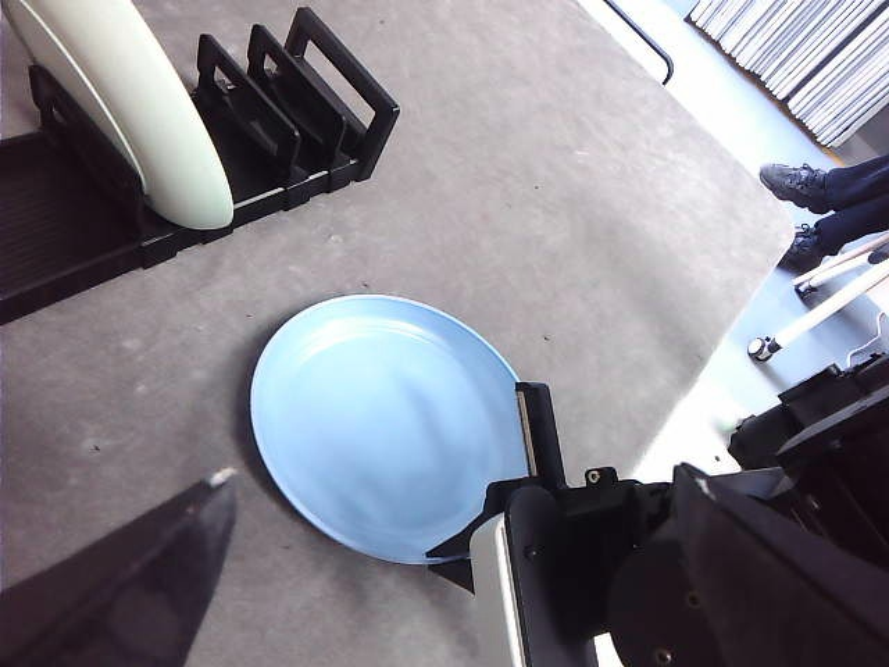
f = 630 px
fingertips—the black rack near x=78, y=225 distance in m? Roughly is fine.
about 0.39 m
Can you tell me the distance from the gripper's fingers to the blue plate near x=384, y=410 in m? Roughly is fine.
about 0.32 m
